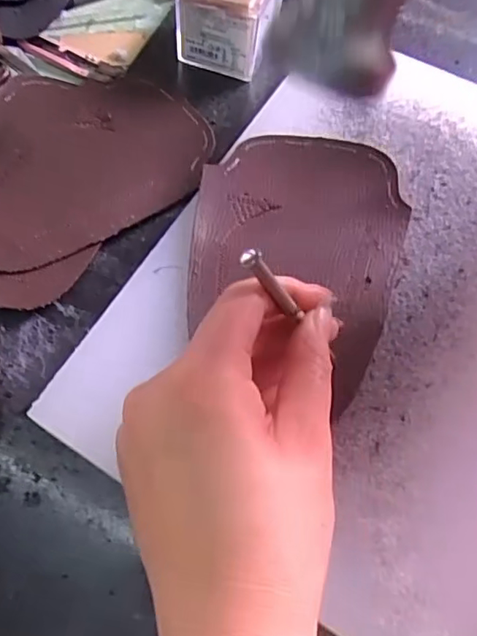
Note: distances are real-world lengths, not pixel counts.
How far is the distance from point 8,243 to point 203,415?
179mm

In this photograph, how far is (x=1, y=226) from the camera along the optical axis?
28.8 cm

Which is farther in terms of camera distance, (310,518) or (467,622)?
(467,622)

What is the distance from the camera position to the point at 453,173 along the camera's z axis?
0.304 metres

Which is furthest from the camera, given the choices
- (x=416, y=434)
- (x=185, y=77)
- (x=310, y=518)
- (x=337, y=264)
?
(x=185, y=77)

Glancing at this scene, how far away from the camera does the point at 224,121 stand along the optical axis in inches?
13.59

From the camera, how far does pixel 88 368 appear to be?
0.783 feet

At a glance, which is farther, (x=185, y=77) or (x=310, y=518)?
(x=185, y=77)

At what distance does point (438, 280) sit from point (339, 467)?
0.107 meters

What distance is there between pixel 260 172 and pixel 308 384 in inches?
5.43

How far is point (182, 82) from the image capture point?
350mm

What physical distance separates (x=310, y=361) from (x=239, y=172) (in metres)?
0.129

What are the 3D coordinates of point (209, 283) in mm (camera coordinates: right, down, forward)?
(-14, -17, 259)

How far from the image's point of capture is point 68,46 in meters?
0.384

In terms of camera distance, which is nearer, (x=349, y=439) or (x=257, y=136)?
(x=349, y=439)

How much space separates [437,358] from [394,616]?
0.108m

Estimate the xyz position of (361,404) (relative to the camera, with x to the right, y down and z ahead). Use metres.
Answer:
(0.053, 0.038, 0.248)

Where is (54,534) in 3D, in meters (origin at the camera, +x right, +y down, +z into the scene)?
(-0.083, 0.096, 0.243)

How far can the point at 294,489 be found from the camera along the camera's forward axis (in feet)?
0.560

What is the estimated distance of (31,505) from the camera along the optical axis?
246mm

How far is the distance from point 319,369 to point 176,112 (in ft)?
0.673

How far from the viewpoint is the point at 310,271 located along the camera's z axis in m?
0.270

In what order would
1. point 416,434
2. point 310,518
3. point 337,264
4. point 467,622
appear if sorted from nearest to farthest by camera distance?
point 310,518 → point 467,622 → point 416,434 → point 337,264
